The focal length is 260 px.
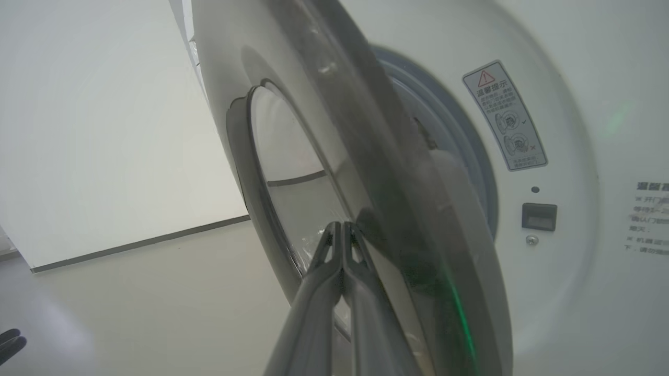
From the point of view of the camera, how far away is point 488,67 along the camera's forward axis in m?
0.181

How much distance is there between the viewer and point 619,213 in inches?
6.06

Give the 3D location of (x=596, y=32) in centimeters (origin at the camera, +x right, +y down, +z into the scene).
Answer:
(14.2, -9.5, 12.7)

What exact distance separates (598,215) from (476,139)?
98mm

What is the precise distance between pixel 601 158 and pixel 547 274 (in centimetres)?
10.8

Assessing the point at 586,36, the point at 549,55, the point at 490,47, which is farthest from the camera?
the point at 490,47

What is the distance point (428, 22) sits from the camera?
19.4 cm

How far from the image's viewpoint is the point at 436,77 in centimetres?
21.0

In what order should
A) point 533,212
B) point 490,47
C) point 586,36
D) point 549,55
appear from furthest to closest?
point 533,212
point 490,47
point 549,55
point 586,36

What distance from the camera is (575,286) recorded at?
0.646 feet

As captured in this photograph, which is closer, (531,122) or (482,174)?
(531,122)

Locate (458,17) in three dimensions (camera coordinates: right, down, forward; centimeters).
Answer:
(9.0, -13.8, 17.9)

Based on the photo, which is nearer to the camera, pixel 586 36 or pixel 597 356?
pixel 586 36

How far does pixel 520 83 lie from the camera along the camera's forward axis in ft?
0.565

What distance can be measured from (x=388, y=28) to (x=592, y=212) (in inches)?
8.45

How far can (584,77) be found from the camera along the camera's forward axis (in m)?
0.141

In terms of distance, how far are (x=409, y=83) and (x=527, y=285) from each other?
0.213 m

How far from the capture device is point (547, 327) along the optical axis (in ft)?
0.729

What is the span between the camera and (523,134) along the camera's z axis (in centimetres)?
18.5

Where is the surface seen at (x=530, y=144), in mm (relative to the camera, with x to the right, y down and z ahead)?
(145, -47, 184)

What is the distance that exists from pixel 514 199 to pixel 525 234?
0.033 meters

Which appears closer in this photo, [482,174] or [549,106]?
[549,106]

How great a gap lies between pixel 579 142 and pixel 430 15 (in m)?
0.139
